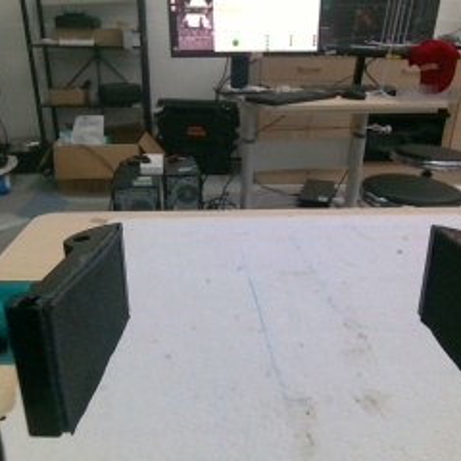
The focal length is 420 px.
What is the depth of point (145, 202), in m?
1.499
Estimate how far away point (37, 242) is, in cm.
42.4
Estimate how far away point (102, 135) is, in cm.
247.6
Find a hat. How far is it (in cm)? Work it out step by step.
Pixel: (433, 54)
Edges: (424, 42), (449, 83)
Apparent size = √((449 − 424)² + (83 − 42)²) = 48 px
Actual size ≈ 18.5 cm
Distance = focal length × actual size / apparent size = 420 × 18.5 / 48 = 161.9 cm
